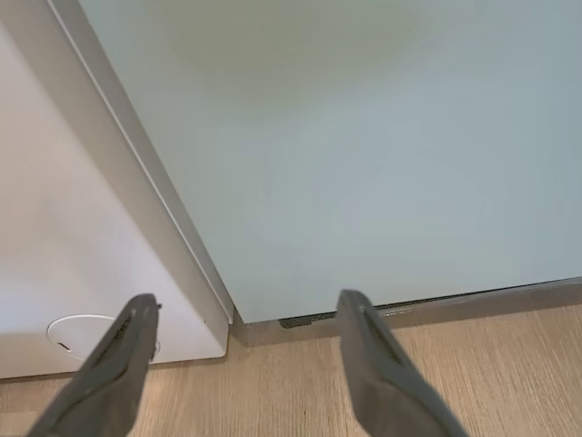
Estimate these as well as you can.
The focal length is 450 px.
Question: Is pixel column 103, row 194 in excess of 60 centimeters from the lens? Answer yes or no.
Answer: No

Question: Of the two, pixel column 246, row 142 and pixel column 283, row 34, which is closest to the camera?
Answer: pixel column 283, row 34

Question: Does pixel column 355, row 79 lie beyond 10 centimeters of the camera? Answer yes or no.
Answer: Yes

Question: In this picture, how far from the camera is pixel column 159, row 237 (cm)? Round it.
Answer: 33

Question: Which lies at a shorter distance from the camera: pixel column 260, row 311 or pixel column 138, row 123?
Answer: pixel column 138, row 123

